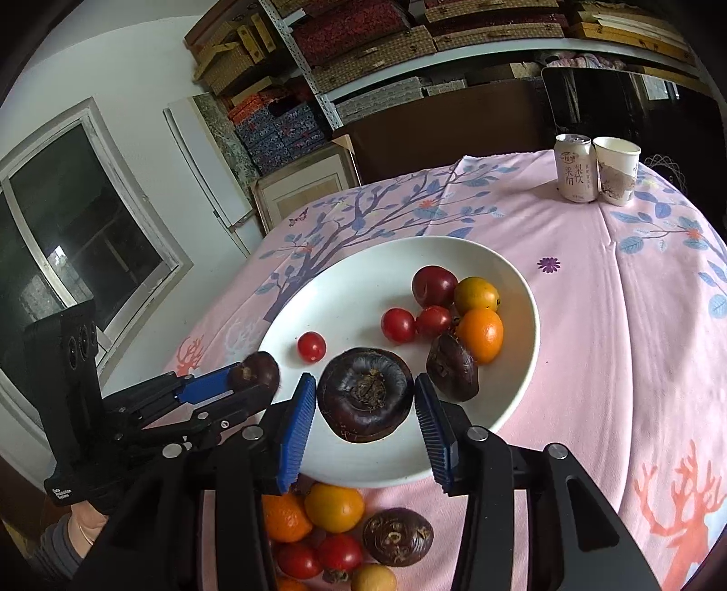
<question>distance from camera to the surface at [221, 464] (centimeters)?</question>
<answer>Approximately 5.8 centimeters</answer>
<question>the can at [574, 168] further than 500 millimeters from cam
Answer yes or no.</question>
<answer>No</answer>
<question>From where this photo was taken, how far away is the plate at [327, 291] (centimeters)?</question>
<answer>Approximately 32.2 centimeters</answer>
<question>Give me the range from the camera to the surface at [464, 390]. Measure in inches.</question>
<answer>Approximately 6.5 inches</answer>
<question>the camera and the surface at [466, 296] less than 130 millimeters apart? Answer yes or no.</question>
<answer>No</answer>
